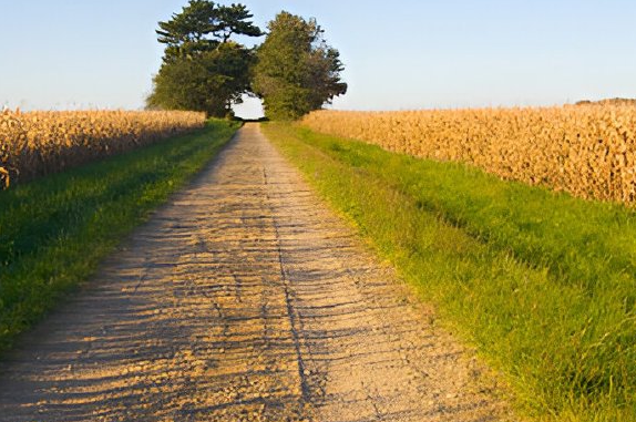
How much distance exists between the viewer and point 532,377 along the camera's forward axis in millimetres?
4550

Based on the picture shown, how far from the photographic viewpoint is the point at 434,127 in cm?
2444

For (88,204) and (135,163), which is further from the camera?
(135,163)

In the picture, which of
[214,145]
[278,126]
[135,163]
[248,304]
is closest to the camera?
[248,304]

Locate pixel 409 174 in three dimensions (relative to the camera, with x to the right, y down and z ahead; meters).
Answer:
(2.54, -1.03, 19.38)

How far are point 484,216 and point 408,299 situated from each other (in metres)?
5.68

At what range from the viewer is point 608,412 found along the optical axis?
3873 millimetres

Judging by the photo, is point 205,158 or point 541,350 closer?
point 541,350

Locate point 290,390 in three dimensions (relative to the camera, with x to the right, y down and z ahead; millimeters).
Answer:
(-186, 1192, 4491)

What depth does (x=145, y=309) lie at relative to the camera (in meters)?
6.26

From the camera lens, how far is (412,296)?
689cm

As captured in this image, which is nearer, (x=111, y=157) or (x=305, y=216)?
(x=305, y=216)

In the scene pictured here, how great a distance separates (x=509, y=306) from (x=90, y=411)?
11.6 ft

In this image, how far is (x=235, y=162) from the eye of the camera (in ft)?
82.6

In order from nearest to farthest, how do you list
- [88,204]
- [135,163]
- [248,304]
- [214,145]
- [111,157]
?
[248,304] < [88,204] < [135,163] < [111,157] < [214,145]

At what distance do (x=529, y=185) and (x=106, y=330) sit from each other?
12160 millimetres

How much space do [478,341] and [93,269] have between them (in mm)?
4452

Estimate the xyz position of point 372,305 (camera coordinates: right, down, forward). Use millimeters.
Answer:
(517, 907, 6581)

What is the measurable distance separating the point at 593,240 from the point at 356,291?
435cm

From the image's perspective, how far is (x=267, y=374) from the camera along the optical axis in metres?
4.73

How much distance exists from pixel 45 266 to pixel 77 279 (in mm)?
464

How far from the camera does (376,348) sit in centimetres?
536

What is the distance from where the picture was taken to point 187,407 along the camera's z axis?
4.17m
